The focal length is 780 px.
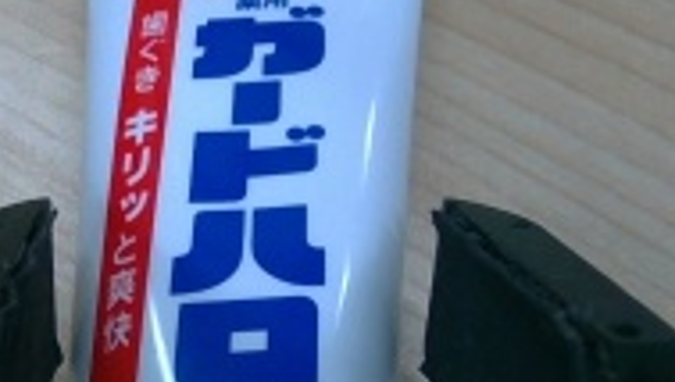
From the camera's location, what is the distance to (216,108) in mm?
112

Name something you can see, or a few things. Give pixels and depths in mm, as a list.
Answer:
- toothpaste tube (251,315): 96 mm

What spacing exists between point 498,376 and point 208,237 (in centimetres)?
3.9

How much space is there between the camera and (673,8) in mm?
157

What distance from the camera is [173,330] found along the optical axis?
94 millimetres

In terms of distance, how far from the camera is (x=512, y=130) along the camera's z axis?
0.14m

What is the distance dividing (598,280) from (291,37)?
0.193 ft

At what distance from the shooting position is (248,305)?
3.82 inches

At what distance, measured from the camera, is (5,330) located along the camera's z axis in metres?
0.07

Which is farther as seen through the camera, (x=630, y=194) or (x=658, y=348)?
(x=630, y=194)

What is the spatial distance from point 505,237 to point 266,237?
0.097 feet

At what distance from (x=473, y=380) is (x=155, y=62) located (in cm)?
6.3

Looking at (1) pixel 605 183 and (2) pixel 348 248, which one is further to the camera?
(1) pixel 605 183

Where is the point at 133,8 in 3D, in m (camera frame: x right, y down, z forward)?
(-0.032, -0.029, 0.120)

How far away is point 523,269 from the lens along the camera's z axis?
8.5 cm

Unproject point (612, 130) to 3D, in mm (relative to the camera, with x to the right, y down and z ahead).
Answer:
(46, -10, 147)

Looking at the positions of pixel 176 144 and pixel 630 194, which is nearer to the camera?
pixel 176 144

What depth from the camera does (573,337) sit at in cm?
7.5
